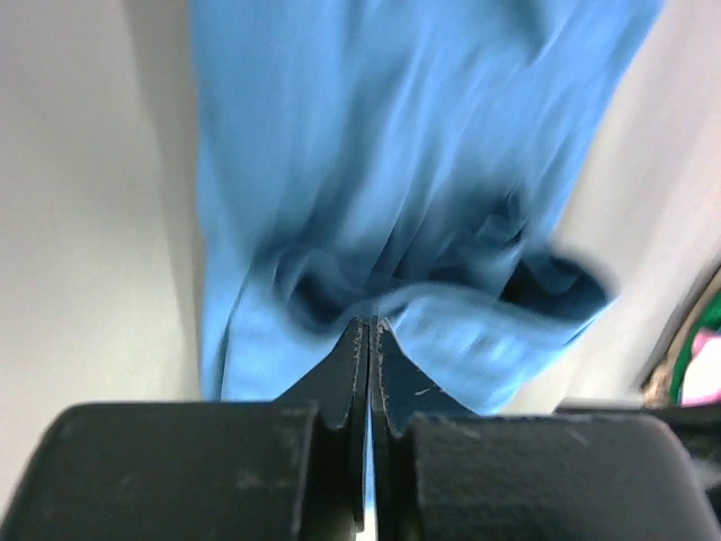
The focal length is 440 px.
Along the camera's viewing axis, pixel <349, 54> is 15.0 cm out.
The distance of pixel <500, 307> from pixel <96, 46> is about 18.9 cm.
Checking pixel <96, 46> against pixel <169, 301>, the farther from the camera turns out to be pixel <169, 301>.
